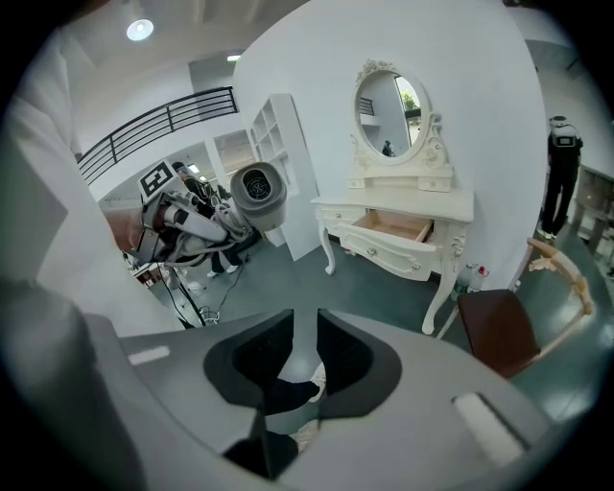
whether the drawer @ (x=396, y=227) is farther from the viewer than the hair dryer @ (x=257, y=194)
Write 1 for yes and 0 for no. 1
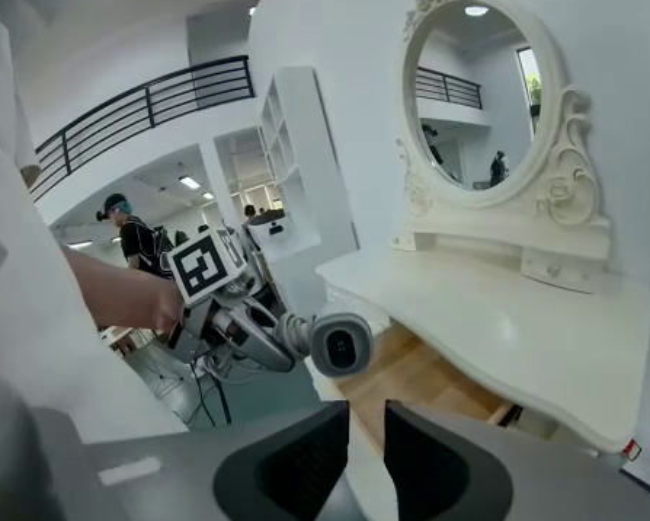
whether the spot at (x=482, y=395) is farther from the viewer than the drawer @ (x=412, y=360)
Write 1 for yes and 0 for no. 0
